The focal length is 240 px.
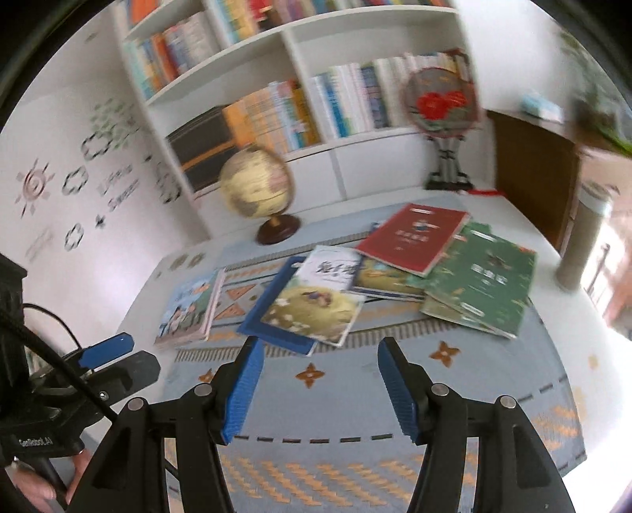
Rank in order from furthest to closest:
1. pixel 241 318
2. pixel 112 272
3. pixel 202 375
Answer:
pixel 112 272 > pixel 241 318 > pixel 202 375

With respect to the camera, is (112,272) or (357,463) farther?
(112,272)

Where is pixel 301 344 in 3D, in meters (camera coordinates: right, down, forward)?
(-0.027, 0.105, 0.387)

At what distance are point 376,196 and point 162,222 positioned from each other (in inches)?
77.43

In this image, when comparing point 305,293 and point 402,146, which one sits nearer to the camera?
point 305,293

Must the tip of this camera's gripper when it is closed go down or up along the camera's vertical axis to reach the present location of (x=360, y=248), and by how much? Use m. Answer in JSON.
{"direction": "up", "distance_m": 0.103}

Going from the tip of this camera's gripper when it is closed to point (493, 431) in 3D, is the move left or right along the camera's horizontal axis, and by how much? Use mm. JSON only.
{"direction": "right", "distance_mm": 54}

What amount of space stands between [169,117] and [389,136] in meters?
0.74

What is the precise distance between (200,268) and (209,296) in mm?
225

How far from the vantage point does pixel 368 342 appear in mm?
359

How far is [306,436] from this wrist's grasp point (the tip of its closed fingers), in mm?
227

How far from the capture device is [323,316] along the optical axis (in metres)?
0.41

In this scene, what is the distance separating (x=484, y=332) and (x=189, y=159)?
897mm

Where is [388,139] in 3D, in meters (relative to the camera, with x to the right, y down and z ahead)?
(0.200, -0.401, 0.591)

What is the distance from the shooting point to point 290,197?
59.2 centimetres

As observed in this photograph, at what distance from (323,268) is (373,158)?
1.275ft

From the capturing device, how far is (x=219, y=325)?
488 millimetres

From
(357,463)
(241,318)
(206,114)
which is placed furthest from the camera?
(206,114)

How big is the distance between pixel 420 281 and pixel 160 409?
40.1cm

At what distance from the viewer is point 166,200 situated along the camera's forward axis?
74.52 inches

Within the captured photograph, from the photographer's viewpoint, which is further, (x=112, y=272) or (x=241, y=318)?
(x=112, y=272)

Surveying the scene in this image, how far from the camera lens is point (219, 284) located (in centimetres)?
58.1

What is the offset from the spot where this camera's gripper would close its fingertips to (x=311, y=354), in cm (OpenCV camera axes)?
(-1.3, 8.2, 24.4)

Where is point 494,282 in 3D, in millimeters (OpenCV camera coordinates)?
(296, 4, 333)

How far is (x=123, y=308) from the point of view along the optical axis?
1.33 m

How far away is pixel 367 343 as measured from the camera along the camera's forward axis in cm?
35.8

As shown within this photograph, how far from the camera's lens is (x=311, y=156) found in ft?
2.11
